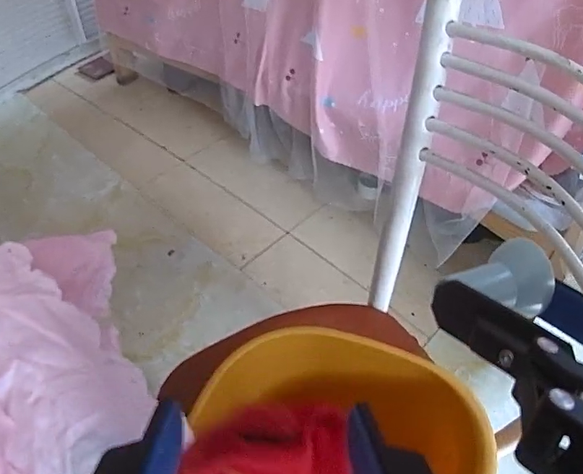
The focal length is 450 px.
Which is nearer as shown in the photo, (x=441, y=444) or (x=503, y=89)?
(x=441, y=444)

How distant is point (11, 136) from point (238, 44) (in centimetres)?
119.6

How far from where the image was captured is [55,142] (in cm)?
163.6

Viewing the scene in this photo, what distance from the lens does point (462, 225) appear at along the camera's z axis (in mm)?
996

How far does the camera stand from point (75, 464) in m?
0.164

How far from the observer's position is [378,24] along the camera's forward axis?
98.1cm

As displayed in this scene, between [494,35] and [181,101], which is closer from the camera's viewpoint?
[494,35]

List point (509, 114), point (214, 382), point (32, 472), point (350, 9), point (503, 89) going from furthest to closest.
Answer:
point (350, 9), point (503, 89), point (509, 114), point (214, 382), point (32, 472)

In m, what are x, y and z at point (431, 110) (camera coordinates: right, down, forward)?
(0.139, -0.128, 0.417)

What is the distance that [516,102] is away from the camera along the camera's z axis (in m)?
0.806

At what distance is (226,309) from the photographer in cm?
110.8

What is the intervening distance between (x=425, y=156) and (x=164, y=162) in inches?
47.81

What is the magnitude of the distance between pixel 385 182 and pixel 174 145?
807 millimetres

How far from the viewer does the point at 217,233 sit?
1277 millimetres

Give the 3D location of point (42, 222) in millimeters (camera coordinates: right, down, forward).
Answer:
(-831, -76, 1334)

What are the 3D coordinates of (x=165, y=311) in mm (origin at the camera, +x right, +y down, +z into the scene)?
(-322, 187, 1100)

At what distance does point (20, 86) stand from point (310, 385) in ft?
7.793

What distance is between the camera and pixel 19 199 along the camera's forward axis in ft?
4.649

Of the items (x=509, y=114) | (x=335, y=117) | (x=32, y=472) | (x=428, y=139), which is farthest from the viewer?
(x=335, y=117)

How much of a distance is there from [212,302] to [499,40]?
94.3 cm

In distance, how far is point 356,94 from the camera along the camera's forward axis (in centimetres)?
107.2

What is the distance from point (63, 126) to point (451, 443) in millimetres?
1897

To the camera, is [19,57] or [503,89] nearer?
[503,89]
